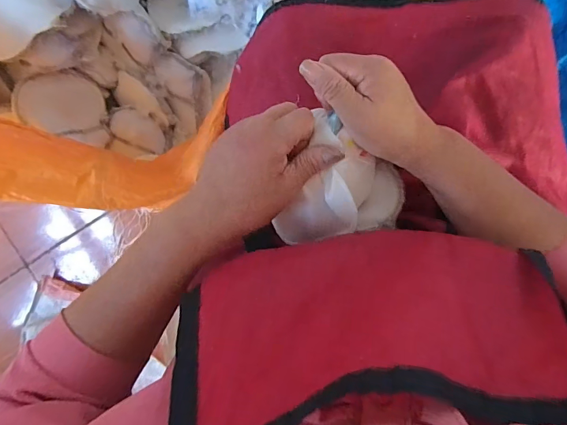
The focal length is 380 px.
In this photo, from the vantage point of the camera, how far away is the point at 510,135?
1.296 feet

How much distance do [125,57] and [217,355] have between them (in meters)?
0.699

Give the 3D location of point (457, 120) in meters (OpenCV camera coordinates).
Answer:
(0.176, -0.093, 0.364)

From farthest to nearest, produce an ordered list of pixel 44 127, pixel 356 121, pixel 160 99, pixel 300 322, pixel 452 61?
pixel 160 99 → pixel 44 127 → pixel 452 61 → pixel 356 121 → pixel 300 322

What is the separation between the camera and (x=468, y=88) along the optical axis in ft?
1.287

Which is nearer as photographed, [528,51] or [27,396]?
[27,396]

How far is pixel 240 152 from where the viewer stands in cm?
29.2

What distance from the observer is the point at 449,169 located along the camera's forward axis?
0.302 metres

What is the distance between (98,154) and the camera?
0.617m

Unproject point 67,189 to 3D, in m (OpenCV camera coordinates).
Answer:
(-0.305, -0.038, 0.571)

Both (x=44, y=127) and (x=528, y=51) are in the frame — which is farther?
(x=44, y=127)

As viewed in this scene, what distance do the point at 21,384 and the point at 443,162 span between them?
35.3 cm

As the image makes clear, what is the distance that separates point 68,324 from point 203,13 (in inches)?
21.60

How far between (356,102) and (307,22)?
0.716 ft

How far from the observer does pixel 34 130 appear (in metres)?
0.594

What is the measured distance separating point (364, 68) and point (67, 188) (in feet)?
1.555

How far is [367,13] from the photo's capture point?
0.447 m

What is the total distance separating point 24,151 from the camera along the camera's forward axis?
56.0cm

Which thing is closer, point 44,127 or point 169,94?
point 44,127

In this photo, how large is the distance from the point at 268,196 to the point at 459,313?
0.493 ft

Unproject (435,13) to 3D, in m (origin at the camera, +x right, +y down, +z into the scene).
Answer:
(0.183, -0.239, 0.422)

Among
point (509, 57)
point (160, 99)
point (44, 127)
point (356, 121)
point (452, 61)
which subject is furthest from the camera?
point (160, 99)

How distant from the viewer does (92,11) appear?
1.986ft
